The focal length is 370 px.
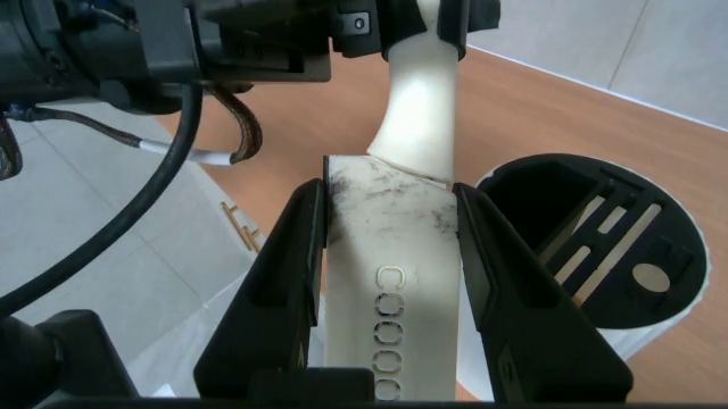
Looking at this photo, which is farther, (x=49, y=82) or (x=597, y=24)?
(x=597, y=24)

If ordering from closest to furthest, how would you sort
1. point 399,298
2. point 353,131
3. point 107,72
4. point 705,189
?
point 399,298
point 107,72
point 705,189
point 353,131

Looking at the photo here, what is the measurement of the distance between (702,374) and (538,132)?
0.388 metres

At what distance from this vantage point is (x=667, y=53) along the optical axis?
1.839ft

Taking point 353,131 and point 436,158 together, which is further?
point 353,131

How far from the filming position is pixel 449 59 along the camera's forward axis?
140 millimetres

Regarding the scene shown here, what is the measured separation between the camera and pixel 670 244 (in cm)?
23.0

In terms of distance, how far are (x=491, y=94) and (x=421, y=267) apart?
2.139 ft

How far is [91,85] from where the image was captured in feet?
0.588

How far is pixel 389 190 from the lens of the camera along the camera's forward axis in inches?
5.59

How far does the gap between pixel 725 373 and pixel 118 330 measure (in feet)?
4.452

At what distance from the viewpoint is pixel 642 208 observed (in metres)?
0.252

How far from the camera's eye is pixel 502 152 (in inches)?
23.22

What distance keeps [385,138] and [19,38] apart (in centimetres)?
16.8

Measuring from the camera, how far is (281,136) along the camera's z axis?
2.316 ft

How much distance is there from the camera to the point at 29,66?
171mm

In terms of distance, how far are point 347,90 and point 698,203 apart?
0.614 meters

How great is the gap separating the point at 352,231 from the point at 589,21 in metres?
0.687

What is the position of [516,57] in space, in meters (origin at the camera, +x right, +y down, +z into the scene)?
(0.316, -0.298, 0.752)

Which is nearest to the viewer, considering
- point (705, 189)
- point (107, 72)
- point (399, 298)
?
point (399, 298)

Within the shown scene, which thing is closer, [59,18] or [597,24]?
[59,18]

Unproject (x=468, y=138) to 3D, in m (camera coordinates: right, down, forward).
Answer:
(0.179, -0.111, 0.626)

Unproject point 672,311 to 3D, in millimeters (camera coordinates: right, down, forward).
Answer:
(174, 61, 206)
